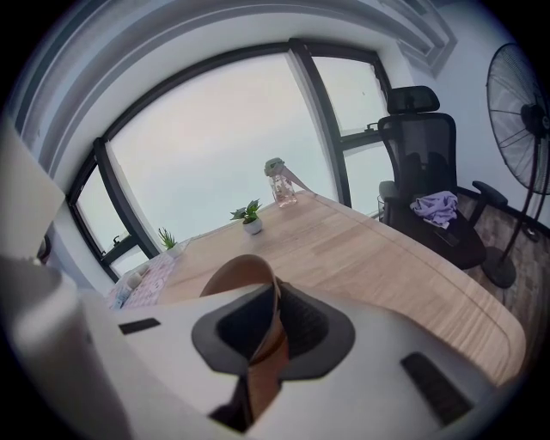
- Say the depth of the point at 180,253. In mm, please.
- 470 mm
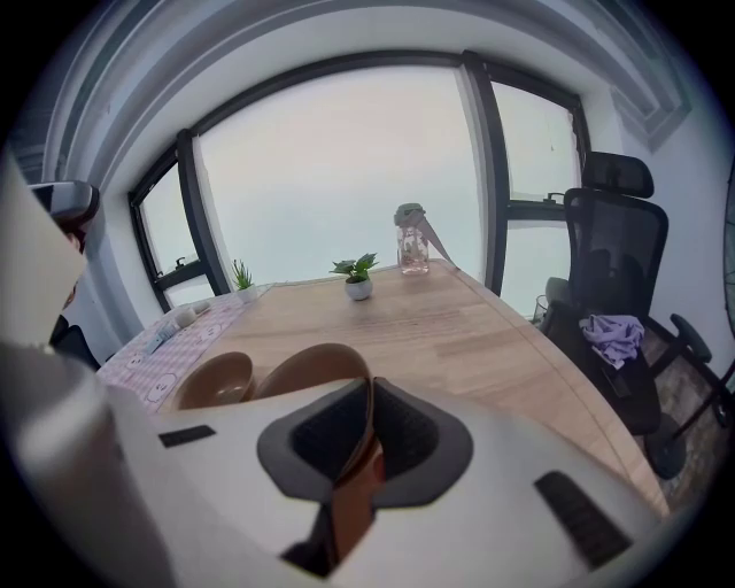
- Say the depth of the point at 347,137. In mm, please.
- 656 mm
